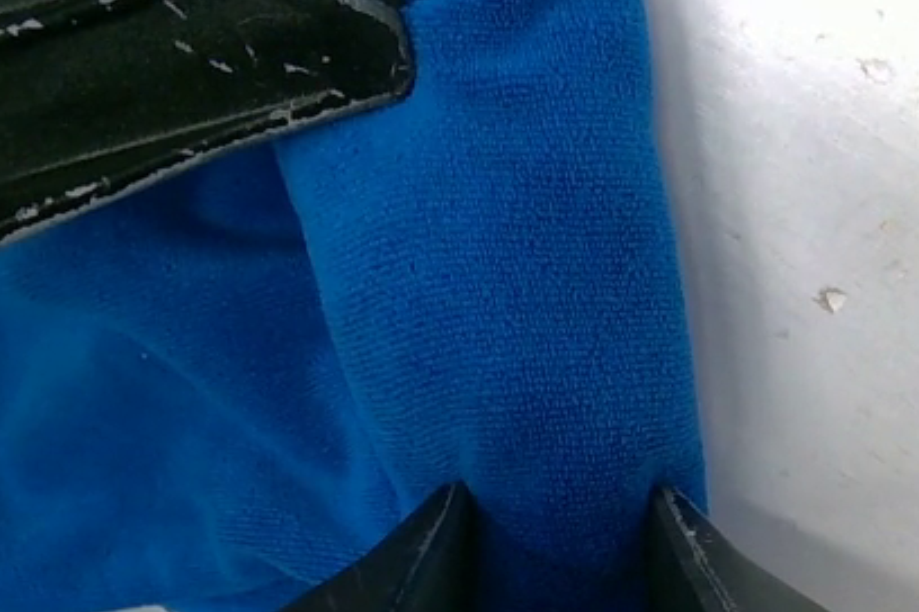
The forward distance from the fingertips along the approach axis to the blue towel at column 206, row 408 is 39 mm.
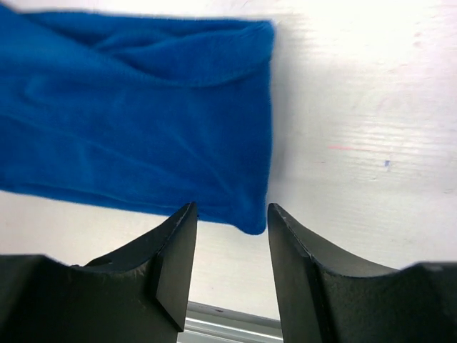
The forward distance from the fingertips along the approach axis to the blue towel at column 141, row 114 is 81 mm.
